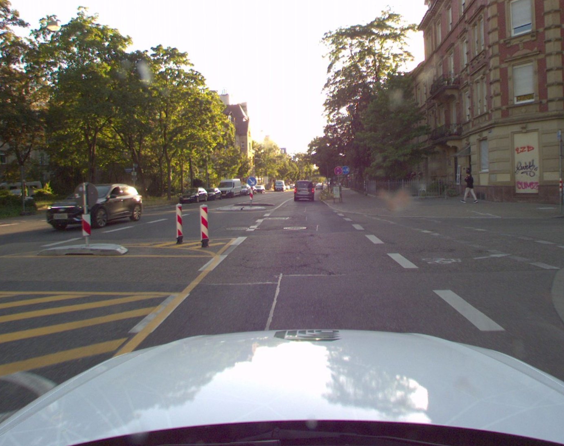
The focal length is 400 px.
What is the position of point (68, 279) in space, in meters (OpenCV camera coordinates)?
(-3.50, 0.89, 6.88)

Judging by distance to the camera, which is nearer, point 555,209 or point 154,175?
point 555,209

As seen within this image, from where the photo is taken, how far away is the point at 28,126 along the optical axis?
24910mm

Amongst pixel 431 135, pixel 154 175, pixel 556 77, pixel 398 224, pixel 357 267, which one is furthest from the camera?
pixel 154 175

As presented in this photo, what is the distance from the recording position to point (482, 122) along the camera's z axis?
74.5 feet

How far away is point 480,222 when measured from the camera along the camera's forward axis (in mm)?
13819

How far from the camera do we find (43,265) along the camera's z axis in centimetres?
816

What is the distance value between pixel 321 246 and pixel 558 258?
4.77 m

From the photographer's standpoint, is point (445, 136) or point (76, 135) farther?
point (76, 135)

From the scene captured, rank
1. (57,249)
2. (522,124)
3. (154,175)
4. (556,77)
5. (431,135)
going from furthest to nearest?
1. (154,175)
2. (431,135)
3. (522,124)
4. (556,77)
5. (57,249)

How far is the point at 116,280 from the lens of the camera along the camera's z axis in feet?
22.1

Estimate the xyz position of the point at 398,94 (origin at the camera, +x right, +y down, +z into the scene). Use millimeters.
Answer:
(9574, -10333, 31034)

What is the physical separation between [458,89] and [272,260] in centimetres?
2484

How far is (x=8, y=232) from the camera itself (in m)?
16.0

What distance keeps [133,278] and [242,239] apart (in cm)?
464

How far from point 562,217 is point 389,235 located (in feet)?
27.9

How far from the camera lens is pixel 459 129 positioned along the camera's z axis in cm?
2738

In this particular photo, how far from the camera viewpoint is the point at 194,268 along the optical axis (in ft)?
24.3

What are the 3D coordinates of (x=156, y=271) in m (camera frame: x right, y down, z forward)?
(-2.20, 0.81, 7.27)

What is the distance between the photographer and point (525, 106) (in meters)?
19.5

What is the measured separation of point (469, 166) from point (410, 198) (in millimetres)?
4481

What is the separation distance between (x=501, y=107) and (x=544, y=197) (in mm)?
5200

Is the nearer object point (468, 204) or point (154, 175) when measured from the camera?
point (468, 204)
